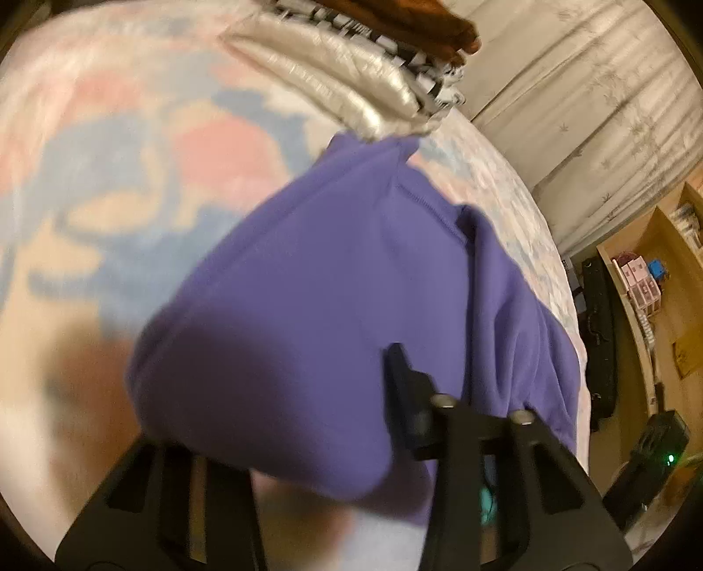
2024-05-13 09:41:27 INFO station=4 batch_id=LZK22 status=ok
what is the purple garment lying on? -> on the bed
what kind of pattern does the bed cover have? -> it has blurry pink and blue shapes on a cream background.
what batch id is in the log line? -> the batch id is LZK22.
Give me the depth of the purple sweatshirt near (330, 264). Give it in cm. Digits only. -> 11.5
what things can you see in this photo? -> purple garment, folded fabrics, bed, curtain, shelves, gripper
